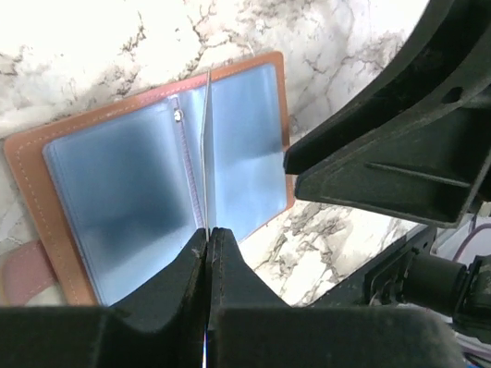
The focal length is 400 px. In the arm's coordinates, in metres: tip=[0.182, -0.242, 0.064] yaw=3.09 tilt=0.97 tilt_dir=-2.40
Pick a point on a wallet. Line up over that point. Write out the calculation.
Wallet: pixel (156, 166)
Going straight down, the gripper lands at: (136, 208)
Gap right in the image ≈ 0.012 m
Gap up in the image ≈ 0.018 m
Image right, in the arm's axes = (cos(yaw), sin(yaw)) = (cos(3.09), sin(3.09)) = (-0.999, 0.052)
Image up, in the arm's axes = (-sin(yaw), cos(yaw)) = (-0.052, -0.999)
Move = gap right × image right + gap up × image up = 0.012 × (-0.999, 0.052) + 0.018 × (-0.052, -0.999) = (-0.013, -0.017) m
New position = tip + move = (0.182, -0.242) + (-0.013, -0.017) = (0.169, -0.259) m
Length of the move = √((-0.013)² + (-0.017)²) = 0.021 m
Already lined up (within 0.02 m)? 0.021 ≥ 0.02, so no
